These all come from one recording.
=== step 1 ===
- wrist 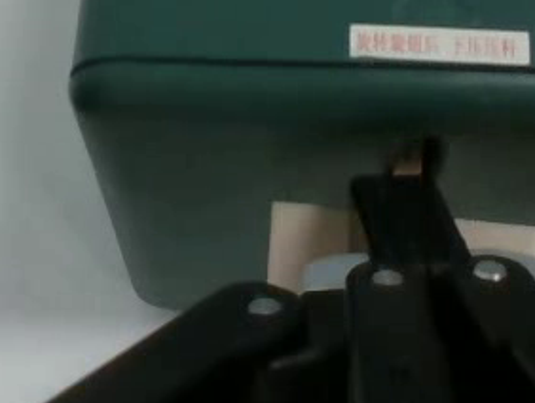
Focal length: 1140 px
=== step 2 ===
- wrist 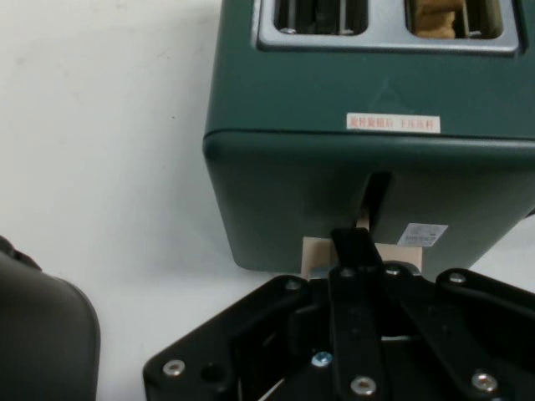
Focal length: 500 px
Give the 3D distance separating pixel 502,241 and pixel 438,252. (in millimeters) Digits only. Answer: 110
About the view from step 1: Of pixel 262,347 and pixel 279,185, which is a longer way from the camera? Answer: pixel 279,185
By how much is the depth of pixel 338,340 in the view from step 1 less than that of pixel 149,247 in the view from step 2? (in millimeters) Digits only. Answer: 188
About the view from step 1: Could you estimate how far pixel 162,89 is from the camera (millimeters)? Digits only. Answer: 206
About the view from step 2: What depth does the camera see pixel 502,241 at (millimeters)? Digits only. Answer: 332
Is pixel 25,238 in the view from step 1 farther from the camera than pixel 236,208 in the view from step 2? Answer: Yes.
